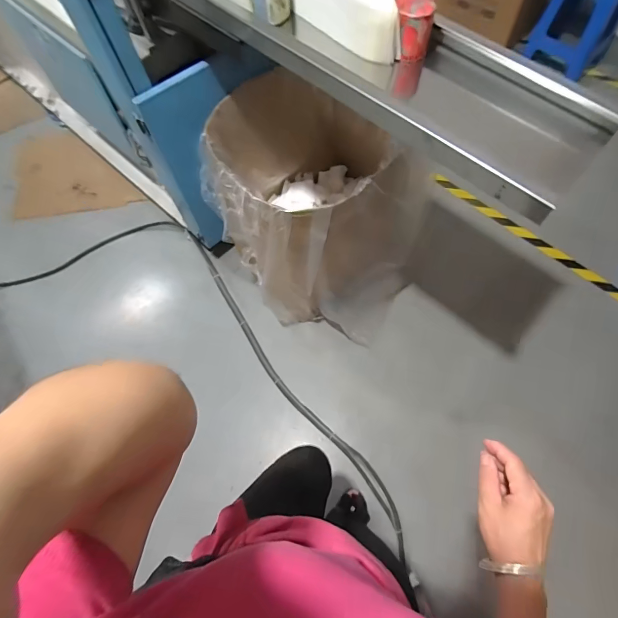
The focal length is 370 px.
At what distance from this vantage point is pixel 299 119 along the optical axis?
136.8 centimetres

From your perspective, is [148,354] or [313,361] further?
[148,354]

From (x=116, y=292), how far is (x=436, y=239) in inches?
56.35

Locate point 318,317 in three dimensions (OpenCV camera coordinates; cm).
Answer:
(4.4, 3.8, 149.0)

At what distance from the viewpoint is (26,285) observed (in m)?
1.662

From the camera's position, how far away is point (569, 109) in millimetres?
704

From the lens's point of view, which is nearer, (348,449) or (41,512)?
(41,512)

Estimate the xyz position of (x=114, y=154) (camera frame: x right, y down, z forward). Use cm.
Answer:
(-86.0, -68.7, 174.9)

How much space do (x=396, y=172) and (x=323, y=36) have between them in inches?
14.31

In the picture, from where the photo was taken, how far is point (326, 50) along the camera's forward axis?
0.904m

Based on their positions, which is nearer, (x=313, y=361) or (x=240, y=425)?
(x=240, y=425)

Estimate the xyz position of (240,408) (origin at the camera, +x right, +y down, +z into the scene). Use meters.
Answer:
(-0.251, 0.378, 1.407)

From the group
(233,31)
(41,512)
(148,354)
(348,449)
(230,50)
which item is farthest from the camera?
(148,354)

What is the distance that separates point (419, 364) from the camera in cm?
144.6

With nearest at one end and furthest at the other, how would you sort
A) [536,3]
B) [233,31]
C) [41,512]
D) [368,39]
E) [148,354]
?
[41,512] < [368,39] < [233,31] < [148,354] < [536,3]

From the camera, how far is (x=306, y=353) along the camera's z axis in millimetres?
1496

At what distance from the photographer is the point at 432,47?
825 mm

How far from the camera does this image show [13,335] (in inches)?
63.04

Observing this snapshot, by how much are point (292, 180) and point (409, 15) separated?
2.703ft

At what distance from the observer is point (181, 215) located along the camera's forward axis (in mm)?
1560

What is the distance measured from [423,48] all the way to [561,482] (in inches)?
56.79

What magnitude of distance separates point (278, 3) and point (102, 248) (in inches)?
51.96

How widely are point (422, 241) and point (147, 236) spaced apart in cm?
124.2
